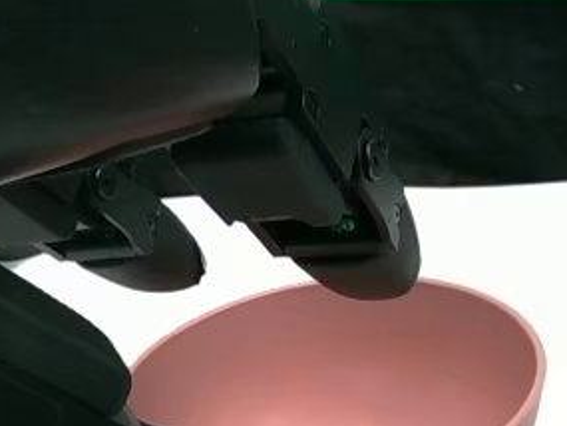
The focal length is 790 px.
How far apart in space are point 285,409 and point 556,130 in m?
0.62

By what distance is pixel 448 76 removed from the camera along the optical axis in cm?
81.6

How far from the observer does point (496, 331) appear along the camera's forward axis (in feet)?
0.72

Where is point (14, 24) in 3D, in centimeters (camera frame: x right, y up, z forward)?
(-2.3, 1.6, 6.8)

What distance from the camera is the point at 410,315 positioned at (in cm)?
24.1

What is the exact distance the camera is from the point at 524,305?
13.90 inches

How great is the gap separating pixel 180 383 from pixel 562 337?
0.569 ft

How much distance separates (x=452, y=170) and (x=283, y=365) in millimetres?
631

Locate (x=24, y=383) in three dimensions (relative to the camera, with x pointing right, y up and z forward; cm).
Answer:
(-3.0, -2.0, 9.0)

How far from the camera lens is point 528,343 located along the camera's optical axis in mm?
200

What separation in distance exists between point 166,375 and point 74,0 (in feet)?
0.53

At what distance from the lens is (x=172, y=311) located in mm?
405

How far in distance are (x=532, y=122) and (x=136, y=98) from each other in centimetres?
77.2

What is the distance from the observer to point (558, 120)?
2.593 feet

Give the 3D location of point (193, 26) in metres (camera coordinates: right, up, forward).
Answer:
(-0.009, 0.019, 0.084)

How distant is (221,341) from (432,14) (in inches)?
24.88

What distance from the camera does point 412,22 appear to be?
0.81 m

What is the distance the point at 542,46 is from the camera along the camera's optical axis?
77.4 centimetres
